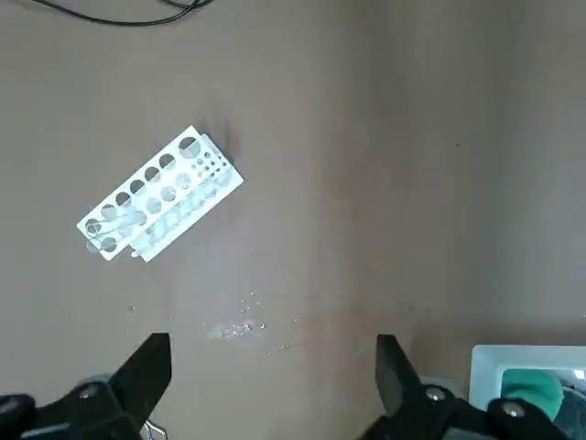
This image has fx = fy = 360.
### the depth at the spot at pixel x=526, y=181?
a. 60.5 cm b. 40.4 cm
a. 60.5 cm

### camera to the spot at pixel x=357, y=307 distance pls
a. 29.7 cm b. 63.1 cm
b. 63.1 cm

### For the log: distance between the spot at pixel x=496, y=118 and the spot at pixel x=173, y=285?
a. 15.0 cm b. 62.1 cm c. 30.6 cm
b. 62.1 cm

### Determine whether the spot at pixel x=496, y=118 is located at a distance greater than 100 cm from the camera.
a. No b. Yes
a. No

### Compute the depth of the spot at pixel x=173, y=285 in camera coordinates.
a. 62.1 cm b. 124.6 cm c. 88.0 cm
a. 62.1 cm

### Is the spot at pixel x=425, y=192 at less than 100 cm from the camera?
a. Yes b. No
a. Yes

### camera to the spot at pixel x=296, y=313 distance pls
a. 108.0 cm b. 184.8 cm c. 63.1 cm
c. 63.1 cm

